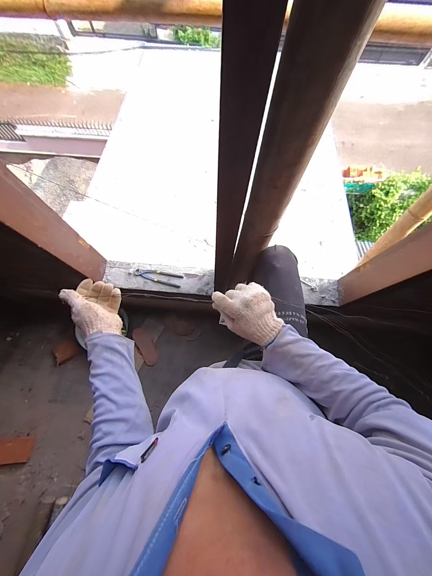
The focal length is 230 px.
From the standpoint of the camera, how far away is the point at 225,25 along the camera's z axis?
0.599 ft

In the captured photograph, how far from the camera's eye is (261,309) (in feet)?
1.397

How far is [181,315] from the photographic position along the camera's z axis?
1.407m

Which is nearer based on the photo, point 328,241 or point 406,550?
point 406,550

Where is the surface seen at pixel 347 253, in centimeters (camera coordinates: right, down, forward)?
(133.7, -35.7, 232.7)

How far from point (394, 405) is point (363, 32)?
17.04 inches

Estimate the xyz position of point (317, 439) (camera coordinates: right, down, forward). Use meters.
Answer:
(0.092, 0.136, 0.207)

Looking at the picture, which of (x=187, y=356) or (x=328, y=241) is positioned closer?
(x=187, y=356)

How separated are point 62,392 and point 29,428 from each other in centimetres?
20.3

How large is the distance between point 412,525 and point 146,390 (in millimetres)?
1296

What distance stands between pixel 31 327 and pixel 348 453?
1733 mm

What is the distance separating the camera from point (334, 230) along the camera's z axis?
101.25 inches

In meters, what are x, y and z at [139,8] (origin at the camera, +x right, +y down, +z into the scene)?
(-0.173, -0.632, 0.513)

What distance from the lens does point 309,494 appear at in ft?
0.538

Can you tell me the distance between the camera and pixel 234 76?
21.8 centimetres

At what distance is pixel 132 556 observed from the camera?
154 millimetres

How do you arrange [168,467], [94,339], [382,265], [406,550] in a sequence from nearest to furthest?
[406,550] → [168,467] → [94,339] → [382,265]

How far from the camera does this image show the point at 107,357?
41.5 centimetres

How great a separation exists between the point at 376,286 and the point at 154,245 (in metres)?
2.186

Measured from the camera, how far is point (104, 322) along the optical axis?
432 mm

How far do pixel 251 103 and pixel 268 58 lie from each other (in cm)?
4.0

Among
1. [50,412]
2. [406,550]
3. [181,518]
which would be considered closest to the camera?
[406,550]

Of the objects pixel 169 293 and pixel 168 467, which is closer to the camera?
pixel 168 467
